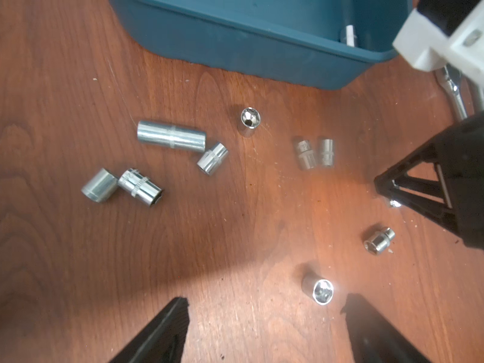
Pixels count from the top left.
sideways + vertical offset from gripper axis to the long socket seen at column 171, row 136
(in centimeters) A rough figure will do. To line the gripper up with the long socket seen at column 171, row 136 in its own frame, it should move 7 centimeters to the left and 5 centimeters up.
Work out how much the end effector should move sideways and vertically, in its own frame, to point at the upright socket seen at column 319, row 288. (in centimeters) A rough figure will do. The alignment correction needed for the upright socket seen at column 319, row 288 in the tool frame is 4 centimeters to the right and 7 centimeters down.
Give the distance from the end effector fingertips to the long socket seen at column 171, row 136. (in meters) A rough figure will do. The fingertips are 0.13 meters from the long socket seen at column 171, row 136.
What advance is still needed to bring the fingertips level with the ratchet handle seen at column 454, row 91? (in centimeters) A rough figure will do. Looks like 22 centimeters.
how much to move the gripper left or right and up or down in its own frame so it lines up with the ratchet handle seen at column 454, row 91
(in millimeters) In the tool frame, pointing the fingers straight at the ratchet handle seen at column 454, row 91 calls for a shift of 241 millimeters to the right and 70 millimeters up.
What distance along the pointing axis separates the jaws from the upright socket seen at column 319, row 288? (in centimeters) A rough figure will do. 6 centimeters forward.
